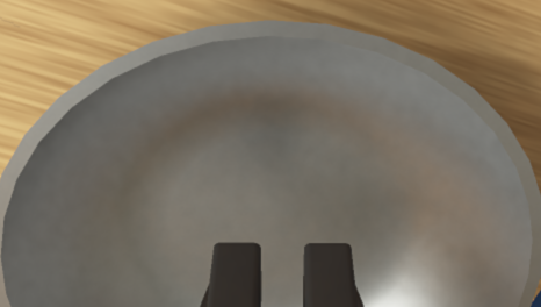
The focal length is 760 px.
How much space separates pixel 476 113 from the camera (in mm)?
150

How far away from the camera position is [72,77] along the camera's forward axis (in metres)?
0.174

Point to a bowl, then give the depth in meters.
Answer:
(281, 181), 0.185 meters

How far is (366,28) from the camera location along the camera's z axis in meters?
0.171

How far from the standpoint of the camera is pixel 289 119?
0.580ft

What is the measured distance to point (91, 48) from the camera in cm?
17.1

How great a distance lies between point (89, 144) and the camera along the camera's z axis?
6.58 inches
